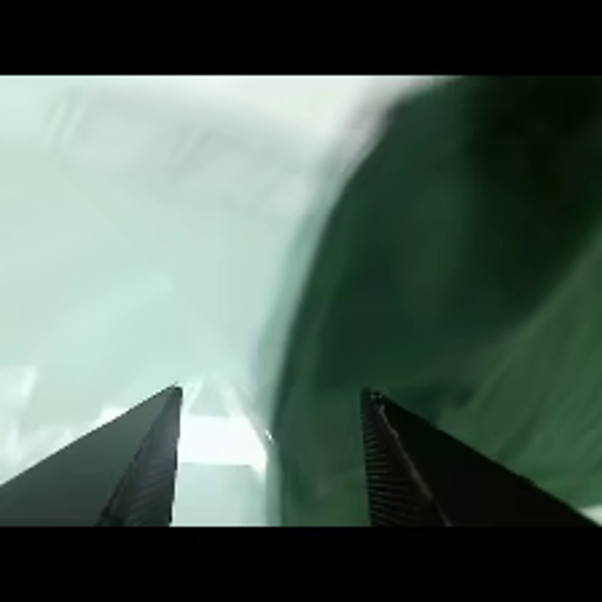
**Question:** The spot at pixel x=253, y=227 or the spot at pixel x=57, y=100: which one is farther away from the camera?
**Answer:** spot at pixel x=253, y=227

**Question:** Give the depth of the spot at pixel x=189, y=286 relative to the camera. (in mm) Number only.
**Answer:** 227

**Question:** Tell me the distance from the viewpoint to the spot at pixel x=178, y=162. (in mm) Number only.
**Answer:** 206

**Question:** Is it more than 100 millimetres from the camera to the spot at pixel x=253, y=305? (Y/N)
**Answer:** Y

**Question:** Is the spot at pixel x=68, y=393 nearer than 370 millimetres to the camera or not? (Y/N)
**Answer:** Y

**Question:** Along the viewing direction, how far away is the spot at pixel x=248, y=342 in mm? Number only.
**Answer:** 251

